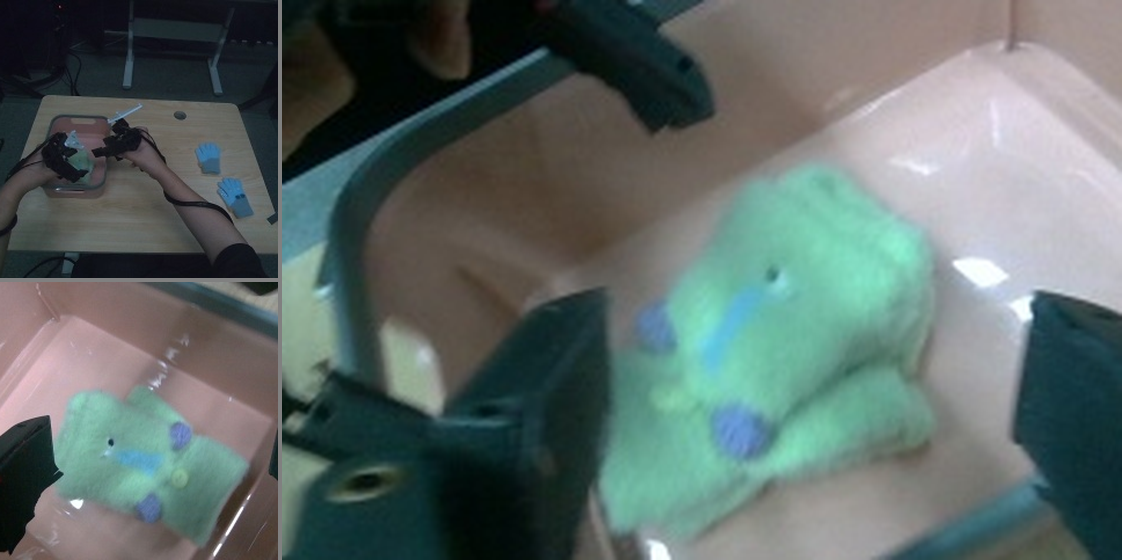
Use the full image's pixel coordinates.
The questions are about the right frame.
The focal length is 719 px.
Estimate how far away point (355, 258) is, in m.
0.211
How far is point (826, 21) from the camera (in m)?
0.262
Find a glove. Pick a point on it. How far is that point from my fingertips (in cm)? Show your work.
Where the fingertips would meet: at (802, 354), depth ≈ 11.2 cm
Glove: at (790, 347), depth ≈ 19.3 cm
Ahead = object depth - fingertip depth = 19.3 - 11.2 = 8.1 cm
Right of the fingertips ≈ 0.3 cm
Down from the fingertips ≈ 0.3 cm
Total distance = sqrt(ahead^2 + right^2 + down^2) = sqrt(8.1^2 + 0.3^2 + 0.3^2) = 8.1 cm
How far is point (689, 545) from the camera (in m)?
0.224
